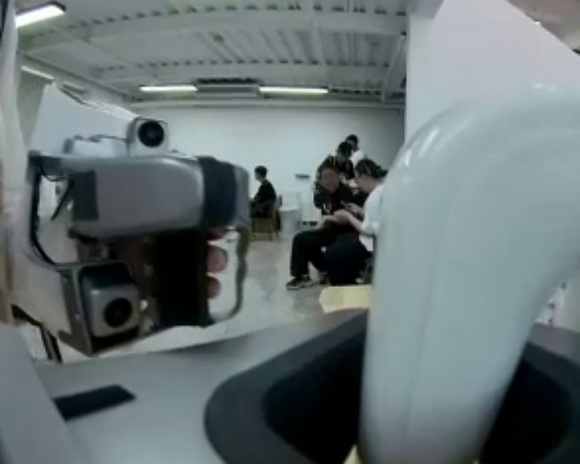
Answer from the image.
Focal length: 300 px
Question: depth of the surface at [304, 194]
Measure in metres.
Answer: 5.868

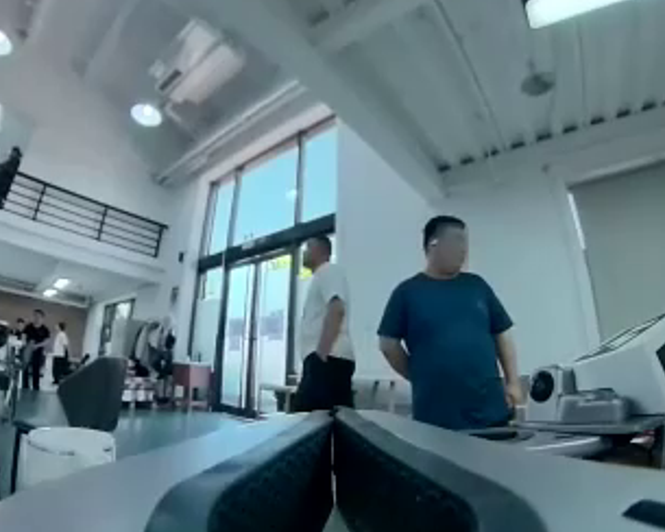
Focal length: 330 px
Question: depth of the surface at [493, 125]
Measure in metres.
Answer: 2.494

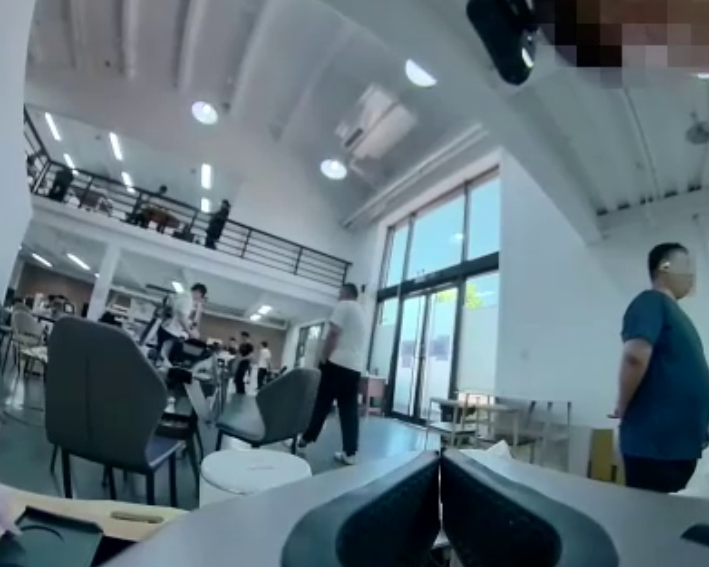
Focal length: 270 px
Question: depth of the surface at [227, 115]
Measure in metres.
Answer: 5.433

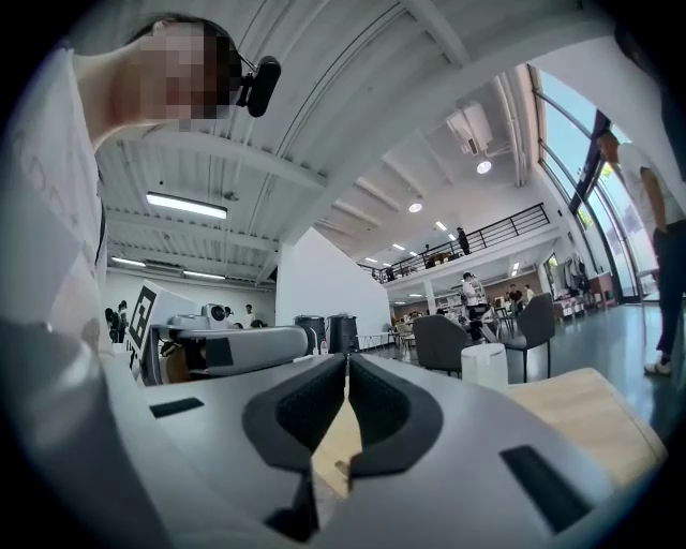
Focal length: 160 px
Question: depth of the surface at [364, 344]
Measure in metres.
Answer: 4.083

